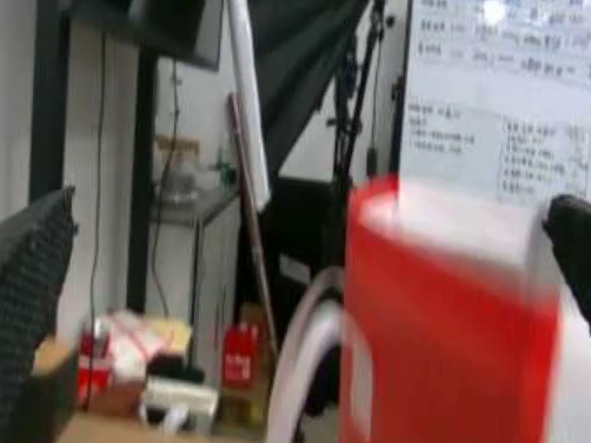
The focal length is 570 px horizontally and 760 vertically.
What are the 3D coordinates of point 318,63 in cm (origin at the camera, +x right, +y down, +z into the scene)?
(4.7, -27.2, 129.4)

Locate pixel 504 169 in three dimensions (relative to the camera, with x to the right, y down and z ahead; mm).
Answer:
(836, -162, 2361)

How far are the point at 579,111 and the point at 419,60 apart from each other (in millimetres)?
647

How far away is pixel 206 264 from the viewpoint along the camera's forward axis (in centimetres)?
205.0

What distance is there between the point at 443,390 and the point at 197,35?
1.18 meters

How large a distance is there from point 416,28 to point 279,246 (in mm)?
936

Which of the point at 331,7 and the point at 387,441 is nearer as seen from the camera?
the point at 387,441

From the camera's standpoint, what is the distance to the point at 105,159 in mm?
1188

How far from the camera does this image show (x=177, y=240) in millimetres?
1749

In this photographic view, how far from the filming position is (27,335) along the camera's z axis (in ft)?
0.32

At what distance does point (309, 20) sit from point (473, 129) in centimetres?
128.7

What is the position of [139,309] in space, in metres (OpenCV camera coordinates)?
(-0.398, 0.165, 1.424)

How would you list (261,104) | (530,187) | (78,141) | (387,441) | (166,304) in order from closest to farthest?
(387,441) < (78,141) < (261,104) < (166,304) < (530,187)

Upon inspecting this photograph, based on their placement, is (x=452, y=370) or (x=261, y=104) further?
(x=261, y=104)

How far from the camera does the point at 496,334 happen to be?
0.16 m

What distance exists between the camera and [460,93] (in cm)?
235.0

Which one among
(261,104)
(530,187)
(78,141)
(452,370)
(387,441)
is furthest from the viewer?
(530,187)

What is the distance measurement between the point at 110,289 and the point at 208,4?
562 mm

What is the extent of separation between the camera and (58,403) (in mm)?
680

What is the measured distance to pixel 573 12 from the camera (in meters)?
2.31

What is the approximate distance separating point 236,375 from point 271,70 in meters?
1.56

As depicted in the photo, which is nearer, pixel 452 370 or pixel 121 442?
pixel 452 370

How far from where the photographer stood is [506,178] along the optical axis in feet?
7.75
